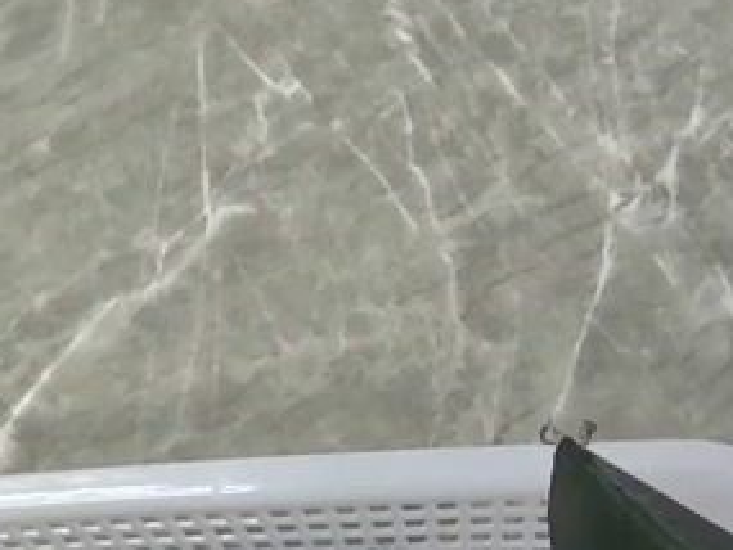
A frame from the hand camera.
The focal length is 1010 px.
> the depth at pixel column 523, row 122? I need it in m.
0.460 m.
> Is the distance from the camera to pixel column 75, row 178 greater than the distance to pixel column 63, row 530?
Yes.
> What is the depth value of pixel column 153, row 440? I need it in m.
0.416 m.
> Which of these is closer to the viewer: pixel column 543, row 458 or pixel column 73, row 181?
Pixel column 543, row 458.
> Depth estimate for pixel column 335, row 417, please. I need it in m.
0.414 m.
